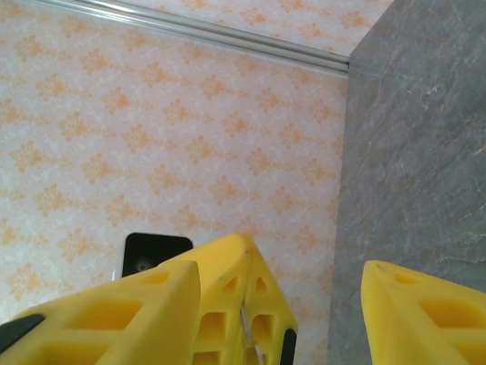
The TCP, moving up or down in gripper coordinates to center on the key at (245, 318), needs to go 3.7 centimeters down.
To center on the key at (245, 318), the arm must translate left.
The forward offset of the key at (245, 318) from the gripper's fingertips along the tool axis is 1.6 centimeters.
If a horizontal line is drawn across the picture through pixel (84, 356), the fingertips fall above it.
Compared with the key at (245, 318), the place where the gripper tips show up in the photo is higher.
